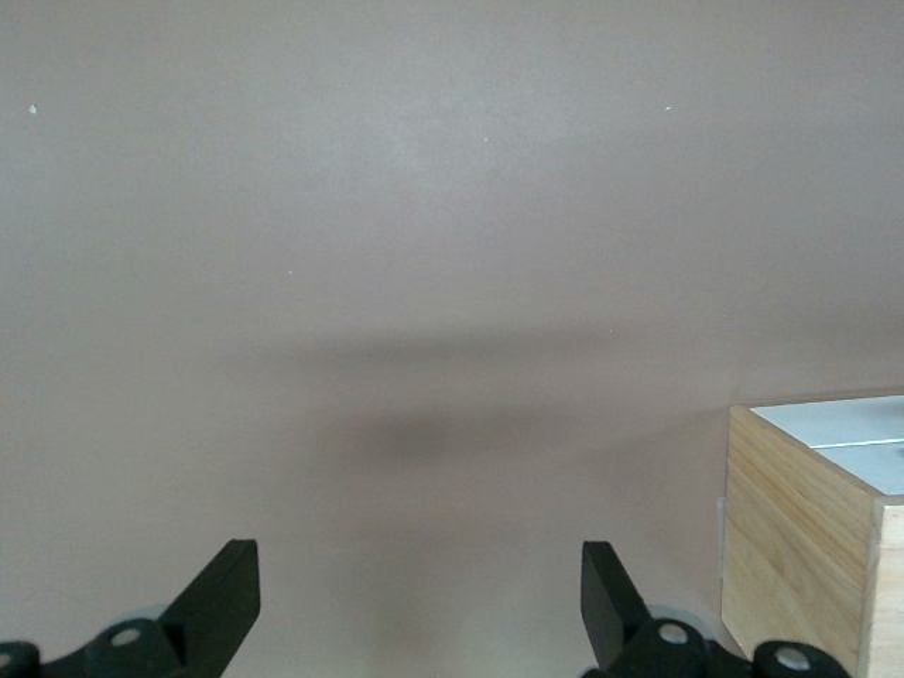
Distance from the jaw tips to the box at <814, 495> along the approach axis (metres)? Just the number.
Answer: 0.264
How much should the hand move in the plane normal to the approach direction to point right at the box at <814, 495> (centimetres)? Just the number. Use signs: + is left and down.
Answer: [-29.6, 8.1]
